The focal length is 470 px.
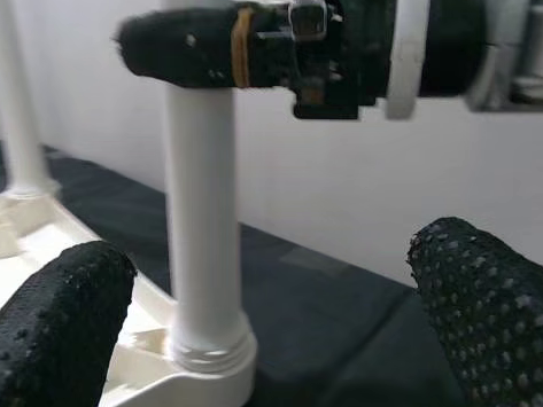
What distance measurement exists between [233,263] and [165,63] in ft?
0.452

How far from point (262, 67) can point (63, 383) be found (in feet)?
0.606

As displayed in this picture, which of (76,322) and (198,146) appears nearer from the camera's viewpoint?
(76,322)

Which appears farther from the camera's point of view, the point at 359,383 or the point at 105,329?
the point at 359,383

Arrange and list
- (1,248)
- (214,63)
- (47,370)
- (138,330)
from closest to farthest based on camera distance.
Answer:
(47,370), (214,63), (138,330), (1,248)

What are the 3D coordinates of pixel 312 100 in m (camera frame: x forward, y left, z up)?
(0.227, -0.019, 0.049)

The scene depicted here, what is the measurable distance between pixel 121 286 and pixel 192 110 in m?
0.182

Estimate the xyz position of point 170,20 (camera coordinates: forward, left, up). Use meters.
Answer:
(0.234, 0.051, 0.092)

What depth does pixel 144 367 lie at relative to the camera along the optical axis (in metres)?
0.334

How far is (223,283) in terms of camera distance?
12.34 inches

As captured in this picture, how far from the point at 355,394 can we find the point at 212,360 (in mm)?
110

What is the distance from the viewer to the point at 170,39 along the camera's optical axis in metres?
0.235

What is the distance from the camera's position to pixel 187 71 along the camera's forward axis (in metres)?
0.240

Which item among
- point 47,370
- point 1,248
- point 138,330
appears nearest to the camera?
point 47,370

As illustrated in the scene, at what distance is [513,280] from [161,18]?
8.46 inches

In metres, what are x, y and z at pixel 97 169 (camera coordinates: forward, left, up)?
(0.796, 0.303, 0.059)

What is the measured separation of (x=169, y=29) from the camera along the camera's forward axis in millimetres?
234

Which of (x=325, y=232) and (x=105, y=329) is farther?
(x=325, y=232)

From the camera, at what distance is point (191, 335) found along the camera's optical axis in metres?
0.325

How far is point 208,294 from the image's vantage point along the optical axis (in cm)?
31.3

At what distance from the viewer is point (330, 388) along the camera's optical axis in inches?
13.75

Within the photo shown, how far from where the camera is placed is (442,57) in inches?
7.83

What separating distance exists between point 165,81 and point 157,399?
204 millimetres
